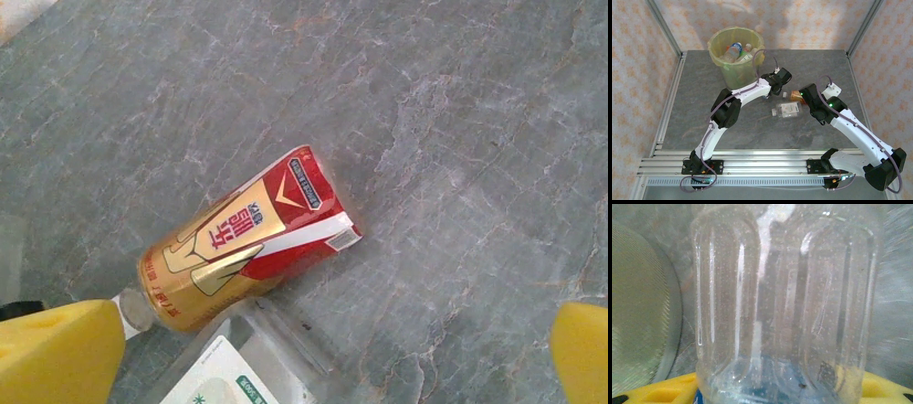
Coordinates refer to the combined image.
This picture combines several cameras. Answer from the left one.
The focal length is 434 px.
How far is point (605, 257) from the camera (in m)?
0.270
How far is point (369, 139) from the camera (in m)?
0.338
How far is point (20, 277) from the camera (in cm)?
36.9
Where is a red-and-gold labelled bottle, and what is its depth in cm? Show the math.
Position in the image: (244, 241)
Edge pixels: (146, 300), (335, 190)
Apparent span = √((335 - 146)² + (300 - 190)²) = 219 px
True span ≈ 13.5 cm
Depth = focal length · true span / apparent span = 434 · 13.5 / 219 = 26.8 cm
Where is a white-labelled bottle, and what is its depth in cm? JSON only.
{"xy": [225, 390], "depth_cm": 24.5}
